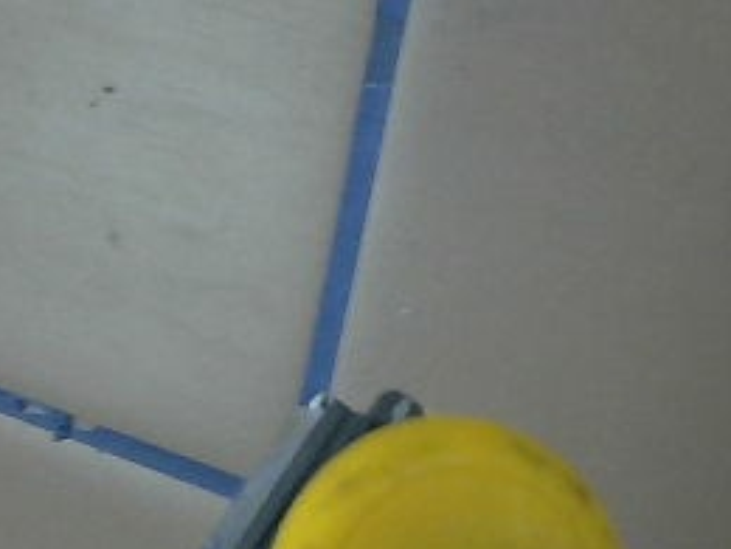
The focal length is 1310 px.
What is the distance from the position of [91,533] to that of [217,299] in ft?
0.377

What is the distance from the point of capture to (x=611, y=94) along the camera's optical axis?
0.387 meters

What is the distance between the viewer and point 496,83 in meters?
0.397

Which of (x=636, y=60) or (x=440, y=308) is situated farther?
(x=440, y=308)

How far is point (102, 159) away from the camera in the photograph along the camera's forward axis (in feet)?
1.482

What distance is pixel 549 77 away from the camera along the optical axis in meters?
0.391

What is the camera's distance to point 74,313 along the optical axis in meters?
0.475

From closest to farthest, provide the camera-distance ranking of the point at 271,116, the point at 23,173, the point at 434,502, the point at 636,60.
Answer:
the point at 434,502 → the point at 636,60 → the point at 271,116 → the point at 23,173

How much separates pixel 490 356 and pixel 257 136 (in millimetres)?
104

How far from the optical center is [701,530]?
0.420 metres

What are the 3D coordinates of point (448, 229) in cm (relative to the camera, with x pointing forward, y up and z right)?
(41.7, 1.4, 2.6)

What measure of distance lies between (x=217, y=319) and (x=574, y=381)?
0.408 feet

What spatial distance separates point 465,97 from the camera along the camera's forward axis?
40.2cm

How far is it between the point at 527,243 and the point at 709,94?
0.072 meters

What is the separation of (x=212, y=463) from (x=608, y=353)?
0.151 meters

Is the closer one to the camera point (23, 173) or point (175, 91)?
point (175, 91)

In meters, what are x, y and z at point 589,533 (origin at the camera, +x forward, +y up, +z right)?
(0.140, -0.027, 0.023)

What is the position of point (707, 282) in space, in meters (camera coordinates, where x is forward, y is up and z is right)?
(0.395, -0.002, 0.102)

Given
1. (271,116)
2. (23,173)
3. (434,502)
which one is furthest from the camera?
(23,173)

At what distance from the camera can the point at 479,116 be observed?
0.402 meters

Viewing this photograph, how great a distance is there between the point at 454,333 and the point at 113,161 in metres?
0.132

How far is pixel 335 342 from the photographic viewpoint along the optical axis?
443 mm

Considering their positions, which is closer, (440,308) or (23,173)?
(440,308)
